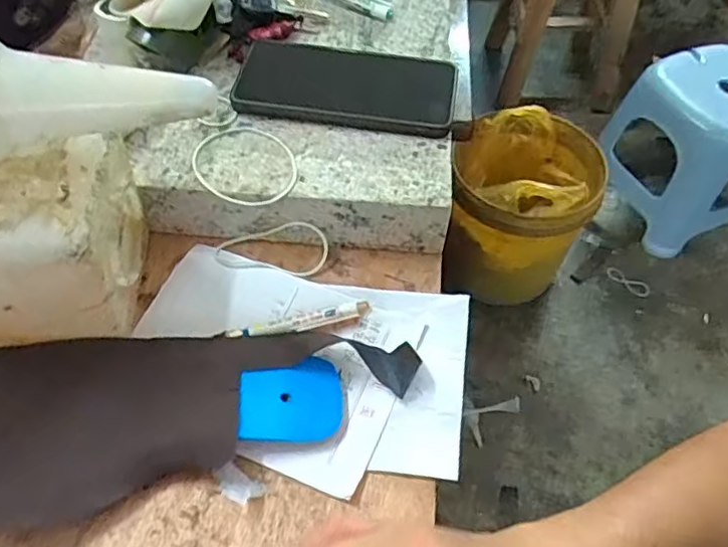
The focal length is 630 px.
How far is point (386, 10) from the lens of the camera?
0.540 m

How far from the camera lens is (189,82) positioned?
1.020ft

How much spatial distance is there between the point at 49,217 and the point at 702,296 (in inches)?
51.70

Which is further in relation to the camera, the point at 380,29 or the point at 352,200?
the point at 380,29

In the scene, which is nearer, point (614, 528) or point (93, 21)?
point (614, 528)

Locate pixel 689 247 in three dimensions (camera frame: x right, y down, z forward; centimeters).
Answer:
(67.7, -5.4, 134.5)

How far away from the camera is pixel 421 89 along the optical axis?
0.470 meters

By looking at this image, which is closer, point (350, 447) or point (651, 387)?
point (350, 447)

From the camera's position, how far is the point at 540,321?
1259 millimetres

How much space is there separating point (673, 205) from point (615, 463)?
1.826 feet

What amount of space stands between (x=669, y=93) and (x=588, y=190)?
31.5cm

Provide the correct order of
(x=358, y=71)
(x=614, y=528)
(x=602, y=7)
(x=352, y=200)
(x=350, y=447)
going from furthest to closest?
(x=602, y=7), (x=358, y=71), (x=352, y=200), (x=350, y=447), (x=614, y=528)

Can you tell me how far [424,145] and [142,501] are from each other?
0.295 metres

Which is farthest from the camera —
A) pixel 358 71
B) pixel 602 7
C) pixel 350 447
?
pixel 602 7

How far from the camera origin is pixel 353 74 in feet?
1.599

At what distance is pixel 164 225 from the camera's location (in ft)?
1.507

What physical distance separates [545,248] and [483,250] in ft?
0.358

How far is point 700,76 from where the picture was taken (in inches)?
48.97

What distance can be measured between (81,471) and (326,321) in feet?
0.561

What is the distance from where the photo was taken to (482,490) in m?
1.069

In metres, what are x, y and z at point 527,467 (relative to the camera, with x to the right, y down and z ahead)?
(0.280, 0.331, 1.093)

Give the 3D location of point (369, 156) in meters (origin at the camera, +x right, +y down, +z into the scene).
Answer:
(0.003, -0.083, 0.444)

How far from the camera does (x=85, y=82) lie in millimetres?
296
